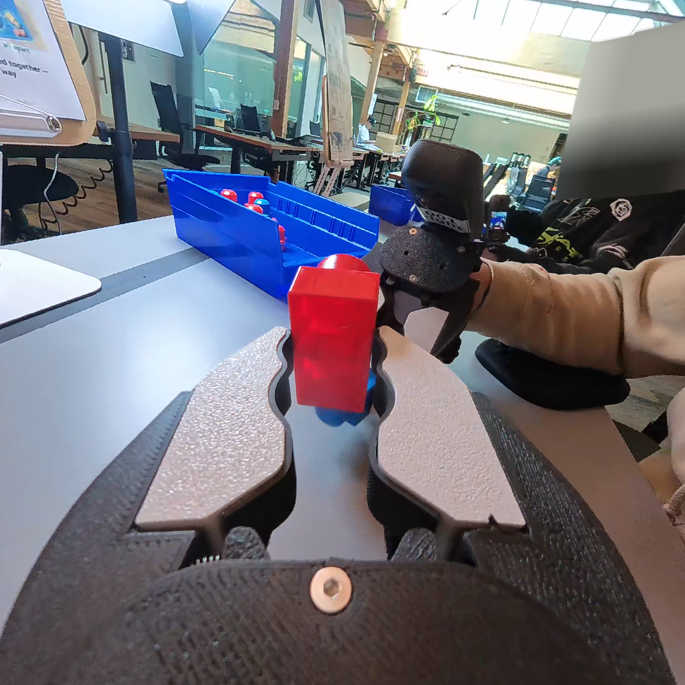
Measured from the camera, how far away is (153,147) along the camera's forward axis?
188.7cm

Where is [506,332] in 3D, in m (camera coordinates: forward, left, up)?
(0.367, -0.173, 0.010)

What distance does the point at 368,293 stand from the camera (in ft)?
0.396

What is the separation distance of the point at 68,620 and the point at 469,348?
1.523 feet

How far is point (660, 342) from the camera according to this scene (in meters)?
0.362

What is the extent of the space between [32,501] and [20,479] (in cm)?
1.9

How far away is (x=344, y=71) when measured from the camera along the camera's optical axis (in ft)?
3.817

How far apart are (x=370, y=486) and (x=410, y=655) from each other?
3.3cm

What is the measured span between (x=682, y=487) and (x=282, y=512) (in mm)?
357

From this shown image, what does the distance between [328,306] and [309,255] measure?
54.6cm

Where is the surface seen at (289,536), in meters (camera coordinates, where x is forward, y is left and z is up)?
(0.198, 0.031, -0.115)

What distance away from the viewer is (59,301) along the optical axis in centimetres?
34.6

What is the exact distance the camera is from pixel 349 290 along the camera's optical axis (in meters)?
0.121

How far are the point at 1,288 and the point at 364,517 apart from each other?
1.374ft

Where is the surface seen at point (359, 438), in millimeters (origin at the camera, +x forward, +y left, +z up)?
(277, -15, -78)

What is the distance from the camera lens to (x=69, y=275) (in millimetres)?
396

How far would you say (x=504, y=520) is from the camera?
63 millimetres

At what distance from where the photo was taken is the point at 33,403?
0.784 feet
